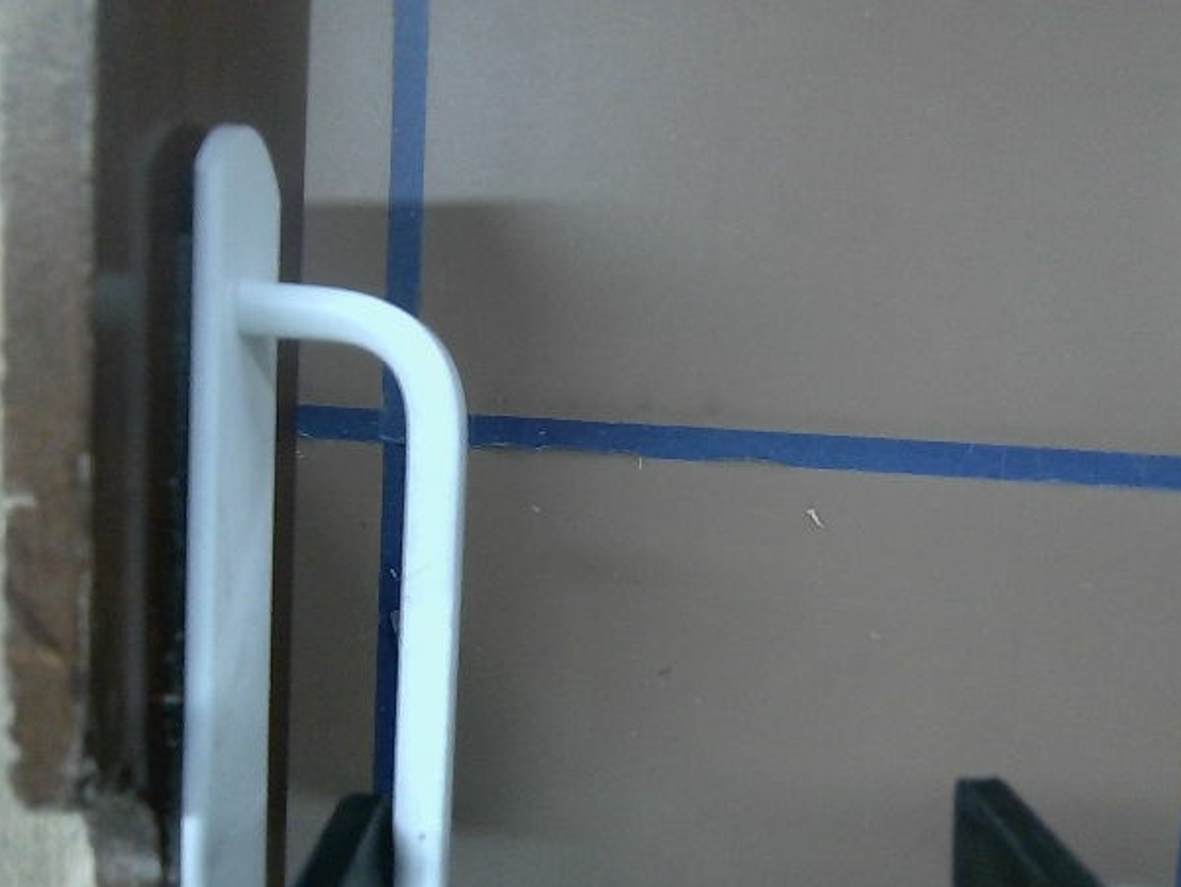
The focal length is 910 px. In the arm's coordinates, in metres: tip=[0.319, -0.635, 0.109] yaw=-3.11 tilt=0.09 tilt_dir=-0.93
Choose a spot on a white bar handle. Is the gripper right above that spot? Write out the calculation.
White bar handle: at (426, 591)
Spot straight below the gripper: (665, 661)
Offset right in the image: about -0.034 m
Offset up in the image: about 0.043 m
Image right, in the arm's axes = (cos(yaw), sin(yaw)) = (cos(-3.11), sin(-3.11)) = (-1.000, -0.032)
Image up, in the arm's axes = (-sin(yaw), cos(yaw)) = (0.032, -1.000)
Move = offset right * image right + offset up * image up = -0.034 * (-1.000, -0.032) + 0.043 * (0.032, -1.000) = (0.035, -0.042) m
New position = tip + move = (0.319, -0.635) + (0.035, -0.042) = (0.354, -0.677) m
Length of the move = sqrt(0.035^2 + (-0.042)^2) = 0.055 m
Lined up (within 0.02 m)? 0.055 >= 0.02, so no
